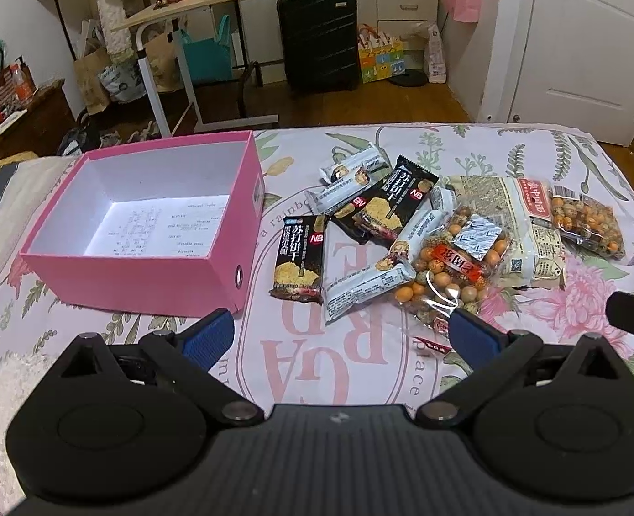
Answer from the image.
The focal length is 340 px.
Query: Compute the depth difference, the spot at (226, 72) minus the spot at (503, 187). Use a full sentence.
Result: The difference in camera distance, the spot at (226, 72) minus the spot at (503, 187), is 1.078 meters.
Query: At what distance from the camera does the empty pink box at (86, 264) appear? Use a full sentence.
Result: The image puts the empty pink box at (86, 264) at a depth of 0.300 meters.
Query: How far does the camera sit from the spot at (136, 146)? Use a full sentence.
Result: Relative to the camera, the spot at (136, 146) sits at a depth of 0.418 meters.
